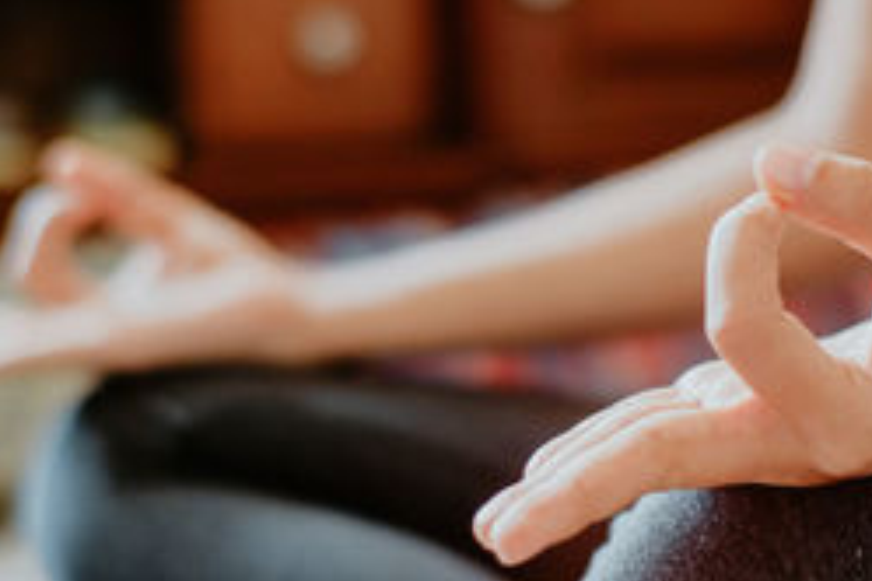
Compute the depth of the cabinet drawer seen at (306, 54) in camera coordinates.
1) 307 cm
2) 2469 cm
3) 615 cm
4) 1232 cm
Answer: 1
